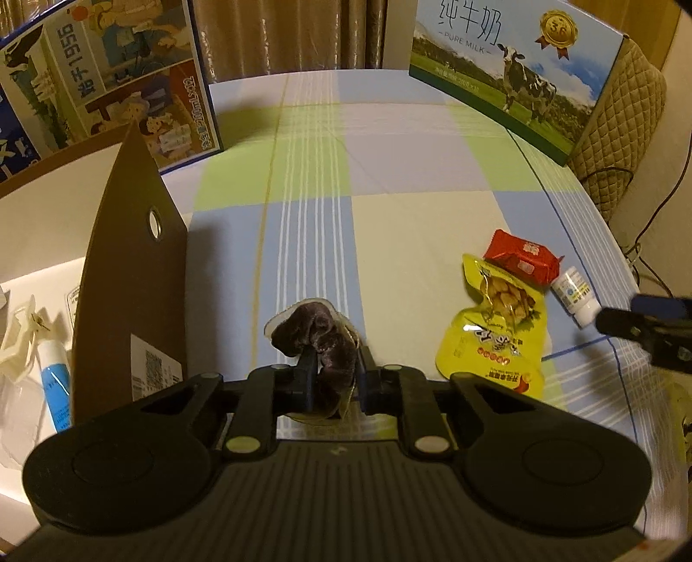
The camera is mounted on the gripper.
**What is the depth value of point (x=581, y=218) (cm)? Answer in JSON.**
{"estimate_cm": 28.0}

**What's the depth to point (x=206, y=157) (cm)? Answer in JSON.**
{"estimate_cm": 31.2}

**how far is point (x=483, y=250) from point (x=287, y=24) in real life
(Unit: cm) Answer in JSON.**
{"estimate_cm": 128.7}

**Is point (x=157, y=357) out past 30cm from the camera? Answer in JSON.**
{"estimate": false}

